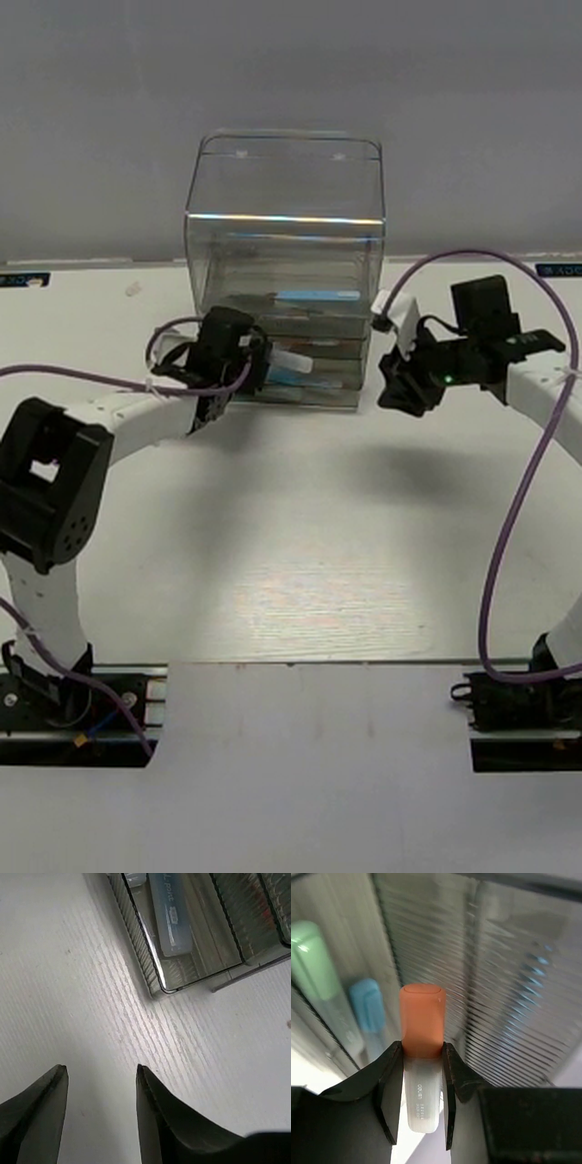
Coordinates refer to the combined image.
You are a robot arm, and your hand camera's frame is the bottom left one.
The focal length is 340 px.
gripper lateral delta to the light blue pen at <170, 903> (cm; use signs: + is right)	+4.5
